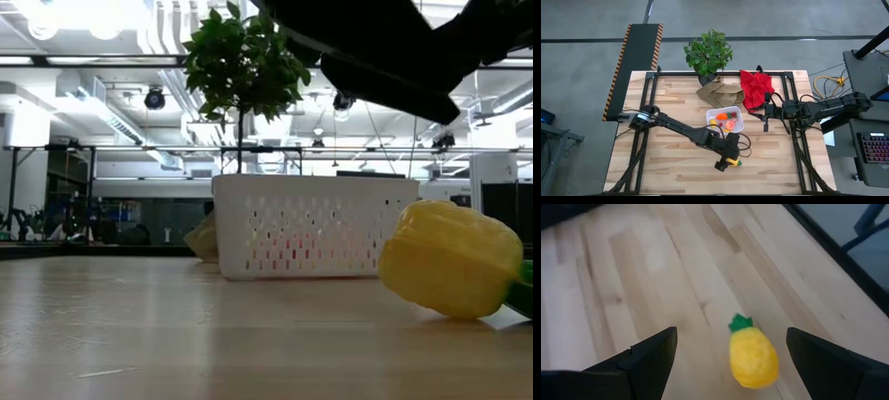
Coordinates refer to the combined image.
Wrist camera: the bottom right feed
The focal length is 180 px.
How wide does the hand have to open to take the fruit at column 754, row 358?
approx. 4.3 cm
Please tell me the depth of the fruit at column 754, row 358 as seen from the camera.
approx. 15.8 cm
